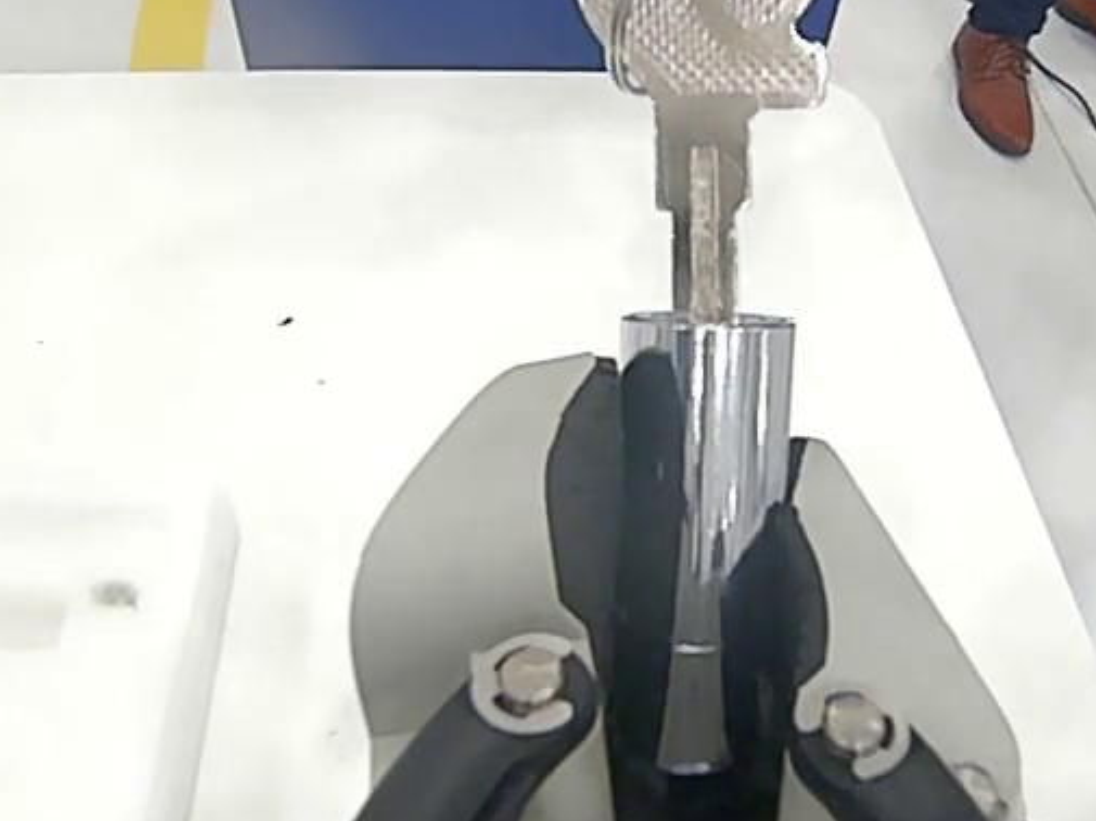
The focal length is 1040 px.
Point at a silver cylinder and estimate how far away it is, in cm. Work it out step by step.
Position in the image: (730, 370)
Opposite edges: (707, 320), (707, 769)
Apparent span = 769 − 320 = 449 px
Physical span ≈ 4.5 cm
Distance from the camera = focal length × physical span / apparent span = 1040 × 4.5 / 449 = 10.4 cm
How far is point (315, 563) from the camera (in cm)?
44.6
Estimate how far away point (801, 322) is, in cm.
56.6
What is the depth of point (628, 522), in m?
0.110
